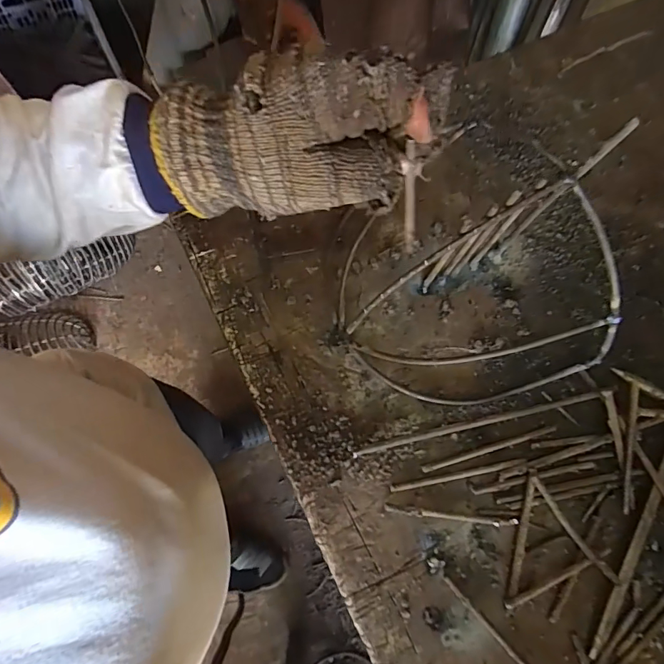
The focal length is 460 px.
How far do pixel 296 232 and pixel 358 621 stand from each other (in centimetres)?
32.2

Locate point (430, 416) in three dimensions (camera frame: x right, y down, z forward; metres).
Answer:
(0.084, 0.072, 0.391)

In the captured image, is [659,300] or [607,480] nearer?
[607,480]

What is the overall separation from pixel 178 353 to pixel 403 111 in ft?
3.88

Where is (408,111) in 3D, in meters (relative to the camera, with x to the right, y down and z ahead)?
(0.040, -0.115, 0.240)

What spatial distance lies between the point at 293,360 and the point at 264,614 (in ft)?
3.29

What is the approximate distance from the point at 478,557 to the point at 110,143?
38.5cm

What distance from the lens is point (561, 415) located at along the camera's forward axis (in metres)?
0.40

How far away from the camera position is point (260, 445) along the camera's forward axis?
1237 millimetres

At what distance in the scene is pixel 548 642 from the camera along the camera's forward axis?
345mm

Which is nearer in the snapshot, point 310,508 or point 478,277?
point 310,508

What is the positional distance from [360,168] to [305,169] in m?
0.03

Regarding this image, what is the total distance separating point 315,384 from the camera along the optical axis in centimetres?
38.8

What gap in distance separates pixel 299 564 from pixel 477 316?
980mm

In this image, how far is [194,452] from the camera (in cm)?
35.1

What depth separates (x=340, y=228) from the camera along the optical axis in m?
0.42

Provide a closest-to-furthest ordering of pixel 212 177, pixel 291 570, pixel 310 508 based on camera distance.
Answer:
1. pixel 212 177
2. pixel 310 508
3. pixel 291 570

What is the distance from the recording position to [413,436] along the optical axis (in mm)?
380

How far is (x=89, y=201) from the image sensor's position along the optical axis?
0.27 metres

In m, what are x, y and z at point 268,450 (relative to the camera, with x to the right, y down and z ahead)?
(-0.172, 0.319, 1.236)

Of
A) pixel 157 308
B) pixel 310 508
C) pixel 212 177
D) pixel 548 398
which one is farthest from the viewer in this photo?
pixel 157 308

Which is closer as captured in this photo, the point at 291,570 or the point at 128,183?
the point at 128,183

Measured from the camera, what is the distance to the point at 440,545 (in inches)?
14.30
